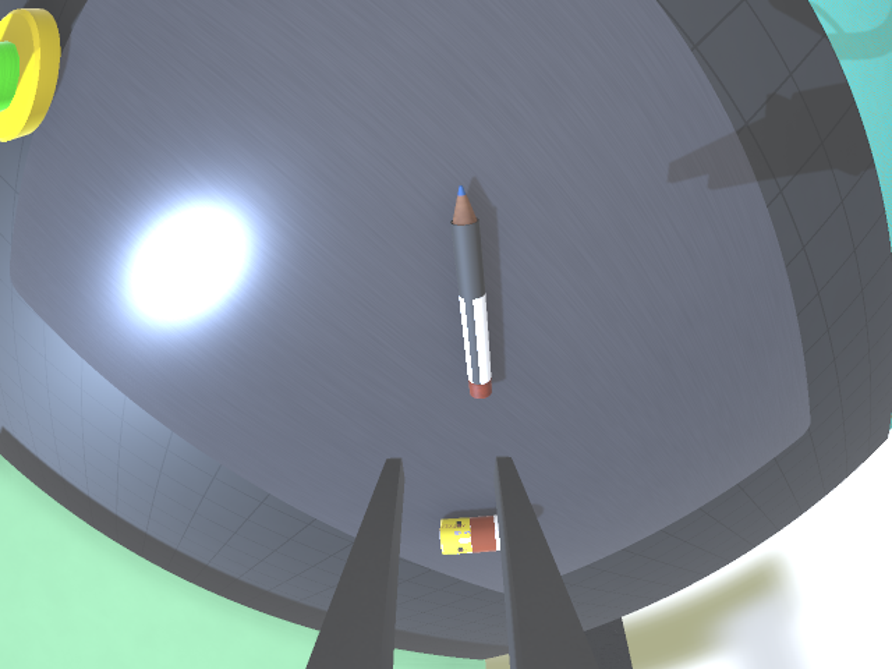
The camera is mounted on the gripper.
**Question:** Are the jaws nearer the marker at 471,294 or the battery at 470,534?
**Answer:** The marker is nearest.

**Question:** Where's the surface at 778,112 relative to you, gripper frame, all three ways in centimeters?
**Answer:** Looks like 19 centimeters right, 11 centimeters up and 12 centimeters forward.

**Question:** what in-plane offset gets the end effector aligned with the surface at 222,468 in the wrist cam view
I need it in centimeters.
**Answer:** 20 centimeters left and 18 centimeters down in the gripper frame.

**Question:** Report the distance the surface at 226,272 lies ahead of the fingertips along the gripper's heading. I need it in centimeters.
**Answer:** Around 13 centimeters forward.

